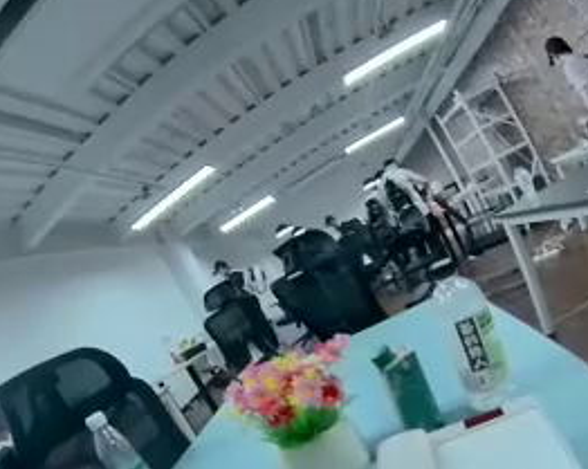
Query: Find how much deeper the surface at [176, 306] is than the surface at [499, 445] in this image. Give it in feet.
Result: 14
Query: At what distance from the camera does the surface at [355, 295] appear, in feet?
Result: 5
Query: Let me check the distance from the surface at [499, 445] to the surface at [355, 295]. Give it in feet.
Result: 4
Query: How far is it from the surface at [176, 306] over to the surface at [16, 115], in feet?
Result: 10
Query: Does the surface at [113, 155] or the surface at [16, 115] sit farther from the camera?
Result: surface at [113, 155]
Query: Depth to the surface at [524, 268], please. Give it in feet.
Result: 6
